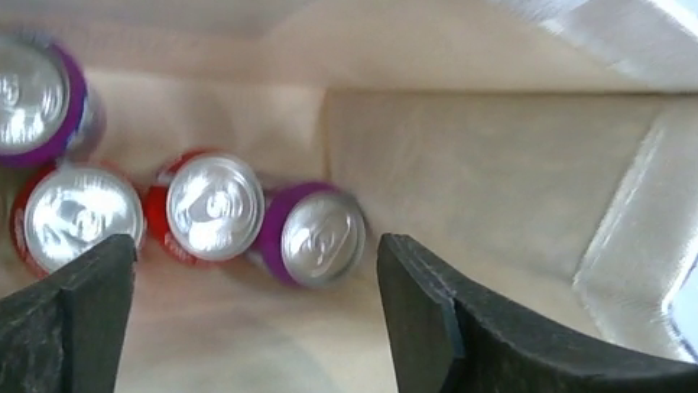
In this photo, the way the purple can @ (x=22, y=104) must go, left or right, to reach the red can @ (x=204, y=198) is right.
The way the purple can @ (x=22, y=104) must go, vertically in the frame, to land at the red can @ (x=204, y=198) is down.
